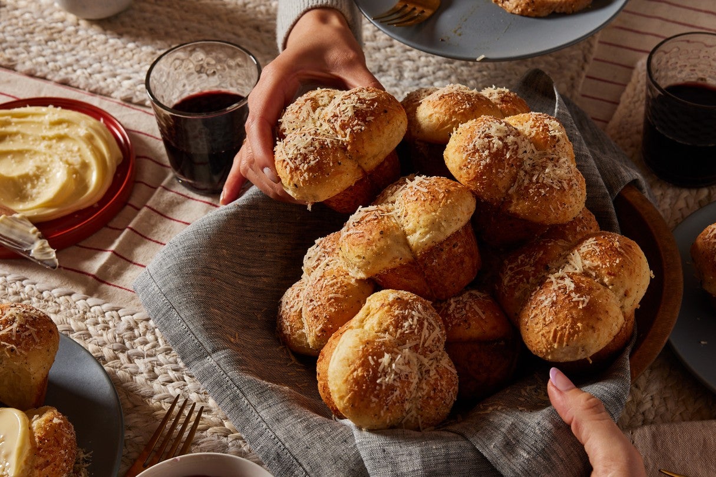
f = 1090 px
**Question:** Need depth of the golden brown bread roll located at [574, 296] from the camera. Give it in centimetres. Format: JSON
**Answer:** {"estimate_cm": 52.5}

**Question:** In three-dimensional space, how far apart are the point at [372, 404] and the drinking glass with red wine located at [697, 106]? Give it in centimetres. Format: JSON
**Answer:** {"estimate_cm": 29.3}

**Question:** Identify whichever of the point at [228, 398] and the drinking glass with red wine located at [697, 106] lies farther from the camera. Format: JSON
**Answer:** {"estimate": "drinking glass with red wine located at [697, 106]"}

**Question:** Distance of the point at [372, 404] from the lens? Give it in centimetres. Format: JSON
**Answer:** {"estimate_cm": 51.3}

**Question:** How far off is the point at [27, 330] from whoever took this picture? Give it in centimetres. Format: JSON
**Answer:** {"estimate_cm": 56.0}

**Question:** How far away from the viewer does the point at [551, 135] sit? Give it in centimetres. Format: JSON
**Answer:** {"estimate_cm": 56.4}

